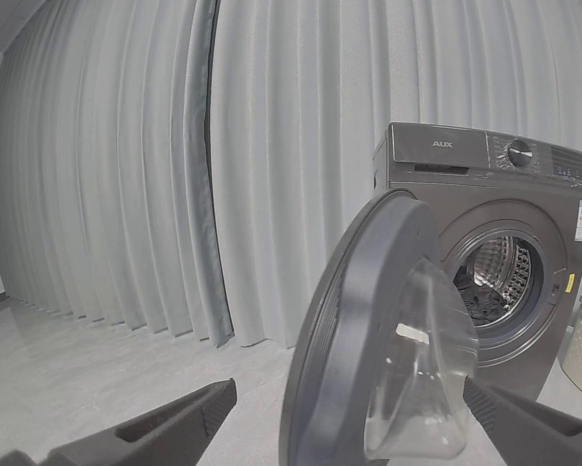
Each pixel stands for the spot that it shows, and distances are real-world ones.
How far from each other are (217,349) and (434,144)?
1215mm

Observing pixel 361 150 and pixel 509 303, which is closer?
pixel 509 303

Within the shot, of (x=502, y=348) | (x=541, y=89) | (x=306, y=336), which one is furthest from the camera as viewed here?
(x=541, y=89)

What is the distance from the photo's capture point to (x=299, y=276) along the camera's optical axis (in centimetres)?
104.3

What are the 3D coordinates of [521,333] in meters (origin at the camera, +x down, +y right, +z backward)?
(0.264, 0.614, -0.428)

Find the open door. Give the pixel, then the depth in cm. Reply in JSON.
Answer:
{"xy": [336, 350], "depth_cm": 15.7}

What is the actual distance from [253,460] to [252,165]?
1.018m

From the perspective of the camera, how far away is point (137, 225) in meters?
1.146

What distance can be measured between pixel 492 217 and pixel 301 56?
876 mm

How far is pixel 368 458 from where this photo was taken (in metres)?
0.182

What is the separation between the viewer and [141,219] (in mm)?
1144

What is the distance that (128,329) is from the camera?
1306mm

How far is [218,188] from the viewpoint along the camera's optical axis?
3.186ft

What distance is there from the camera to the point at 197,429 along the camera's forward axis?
6.8 cm

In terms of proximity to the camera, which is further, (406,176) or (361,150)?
(361,150)

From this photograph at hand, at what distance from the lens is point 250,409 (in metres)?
0.724

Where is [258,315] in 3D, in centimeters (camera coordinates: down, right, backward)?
(38.3, -16.4, -111.3)

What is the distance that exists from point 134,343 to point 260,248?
37.13 inches
